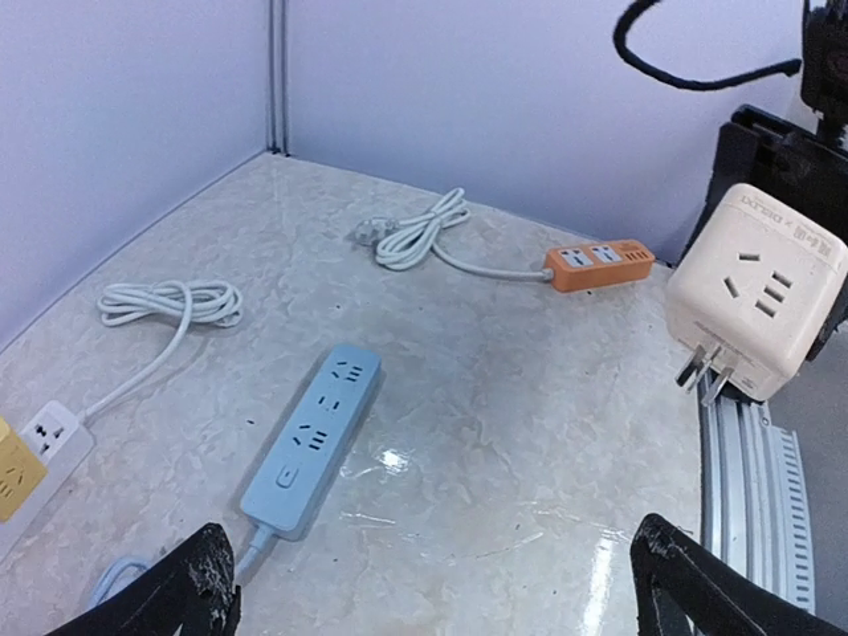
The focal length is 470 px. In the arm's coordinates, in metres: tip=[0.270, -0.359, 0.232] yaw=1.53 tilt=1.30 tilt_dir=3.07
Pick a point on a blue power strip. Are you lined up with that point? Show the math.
Blue power strip: at (314, 422)
Going straight down, the gripper lands: below the picture
Error right in the picture ≈ -0.066 m
Error up in the picture ≈ 0.168 m
Picture right, in the arm's axes = (cos(yaw), sin(yaw)) = (cos(1.53), sin(1.53)) = (0.041, 0.999)
Picture up, in the arm's axes = (-sin(yaw), cos(yaw)) = (-0.999, 0.041)
Move = error right * picture right + error up * picture up = -0.066 * (0.041, 0.999) + 0.168 * (-0.999, 0.041) = (-0.171, -0.059) m
New position = tip + move = (0.270, -0.359) + (-0.171, -0.059) = (0.099, -0.418) m
Distance to move = sqrt((-0.171)^2 + (-0.059)^2) = 0.181 m
Lined up (within 0.02 m)? 0.181 >= 0.02, so no
